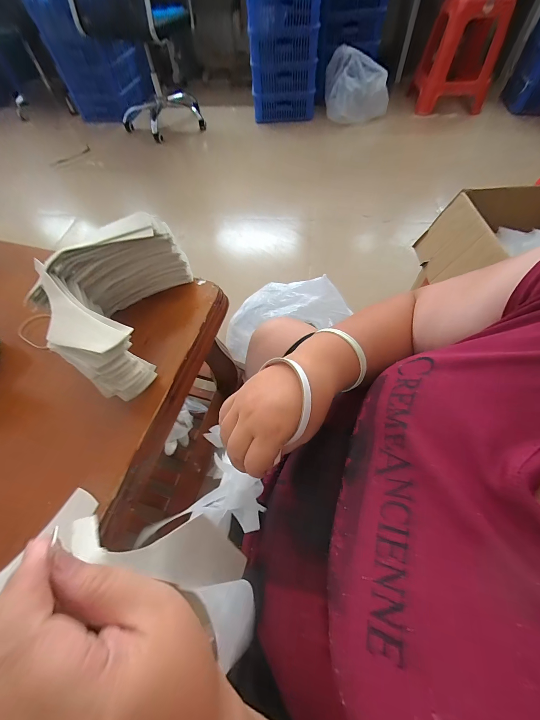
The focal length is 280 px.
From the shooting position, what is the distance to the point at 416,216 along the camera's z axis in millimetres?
1247

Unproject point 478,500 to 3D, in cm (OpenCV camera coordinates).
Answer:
(11.7, 7.9, 15.7)

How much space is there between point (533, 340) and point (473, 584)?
15.1 centimetres

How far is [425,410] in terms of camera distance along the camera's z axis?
0.207m

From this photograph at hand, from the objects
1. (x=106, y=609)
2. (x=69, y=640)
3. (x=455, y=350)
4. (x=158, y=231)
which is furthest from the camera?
(x=158, y=231)

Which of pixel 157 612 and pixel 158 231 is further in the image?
pixel 158 231

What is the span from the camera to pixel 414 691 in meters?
0.131

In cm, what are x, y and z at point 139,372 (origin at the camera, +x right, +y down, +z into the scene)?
(-18.6, 1.8, 39.6)

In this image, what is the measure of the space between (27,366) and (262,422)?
511 millimetres

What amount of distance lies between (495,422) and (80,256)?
53.7cm

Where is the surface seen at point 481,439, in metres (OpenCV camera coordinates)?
(0.133, 0.050, 0.175)

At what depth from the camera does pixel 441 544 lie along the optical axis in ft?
0.519

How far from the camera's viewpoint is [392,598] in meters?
0.156

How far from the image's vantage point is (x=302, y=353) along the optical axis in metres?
0.279

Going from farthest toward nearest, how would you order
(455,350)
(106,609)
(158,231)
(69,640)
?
(158,231), (455,350), (106,609), (69,640)

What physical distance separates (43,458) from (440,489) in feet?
1.752

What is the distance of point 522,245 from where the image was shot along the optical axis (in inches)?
26.88

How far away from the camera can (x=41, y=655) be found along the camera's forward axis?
0.104m

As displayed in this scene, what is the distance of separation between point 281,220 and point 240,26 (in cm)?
134.0

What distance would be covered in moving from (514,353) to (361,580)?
0.177 m

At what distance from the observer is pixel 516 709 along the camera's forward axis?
11.1cm

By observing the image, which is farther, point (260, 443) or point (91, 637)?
point (260, 443)

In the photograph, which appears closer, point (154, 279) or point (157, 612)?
point (157, 612)
